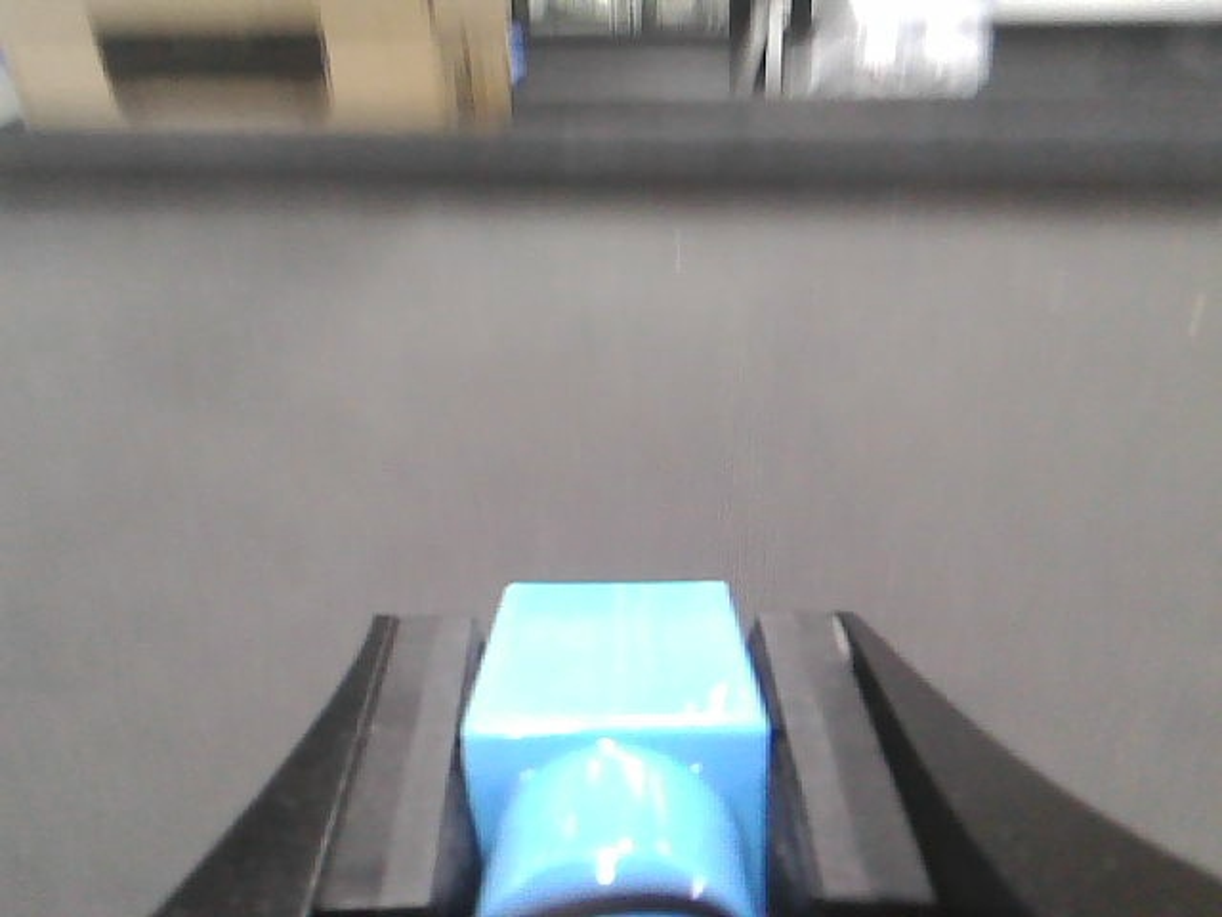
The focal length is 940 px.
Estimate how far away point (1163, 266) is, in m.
0.758
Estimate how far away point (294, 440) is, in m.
0.615
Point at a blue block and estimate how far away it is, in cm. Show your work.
Pixel: (617, 705)
Opposite edges: (463, 749), (768, 749)
Apparent size = 768 - 463 = 305 px
Physical size ≈ 2.9 cm
Depth = focal length * physical size / apparent size = 940 * 2.9 / 305 = 8.9 cm
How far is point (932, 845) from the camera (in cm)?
7.7
